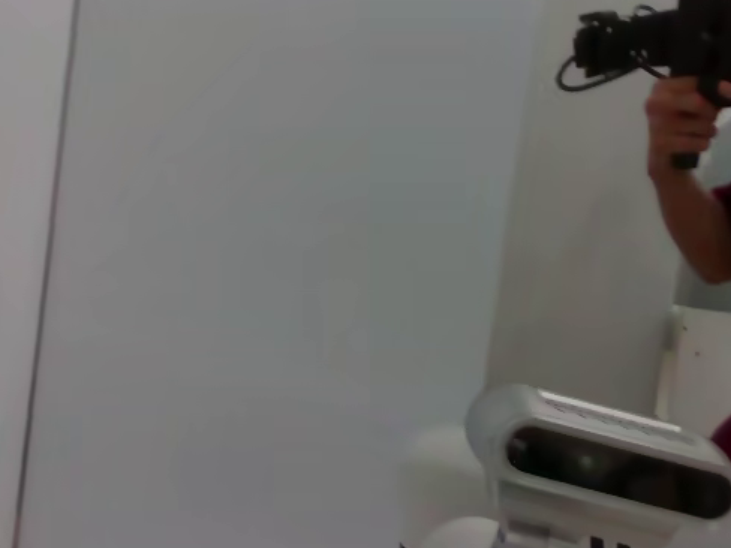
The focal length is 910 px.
Measured from the camera, pixel [193, 337] is 81 centimeters away.
The z-distance from the camera to pixel [155, 373] is 81 centimeters.
From the lens, pixel [360, 511] is about 79 centimeters away.
Measured from the camera, pixel [551, 131] is 179 centimeters away.
The distance from the camera to pixel [158, 186] is 81 centimeters.
Looking through the camera, pixel [459, 63] is about 79 centimeters away.
The actual distance between pixel [459, 63] and pixel [193, 337] is close to 33 centimeters.
In camera coordinates, pixel [69, 159] has a depth of 82 centimeters.
